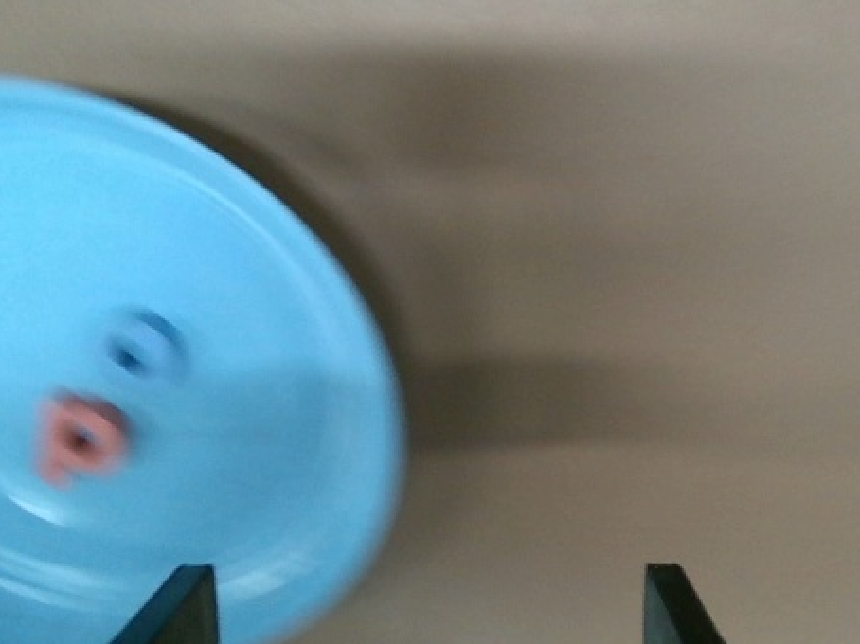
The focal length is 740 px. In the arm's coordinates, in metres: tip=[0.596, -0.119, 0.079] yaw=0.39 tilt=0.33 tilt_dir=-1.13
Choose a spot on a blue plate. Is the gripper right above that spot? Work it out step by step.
Blue plate: at (21, 218)
Going straight down, the gripper lands at: (441, 387)
Error right in the image ≈ -0.119 m
Error up in the image ≈ 0.062 m
Image right, in the arm's axes = (cos(yaw), sin(yaw)) = (cos(0.39), sin(0.39)) = (0.925, 0.380)
Image up, in the arm's axes = (-sin(yaw), cos(yaw)) = (-0.380, 0.925)
Move = error right · image right + error up · image up = -0.119 · (0.925, 0.380) + 0.062 · (-0.380, 0.925) = (-0.134, 0.012) m
Target = tip + move = (0.596, -0.119) + (-0.134, 0.012) = (0.462, -0.107) m
Length of the move = √((-0.134)² + 0.012²) = 0.135 m
Lined up (within 0.02 m)? 0.135 ≥ 0.02, so no
